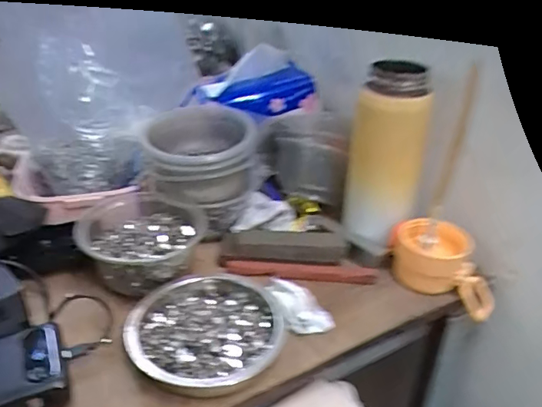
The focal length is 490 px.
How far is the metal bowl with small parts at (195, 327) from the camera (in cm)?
40.5
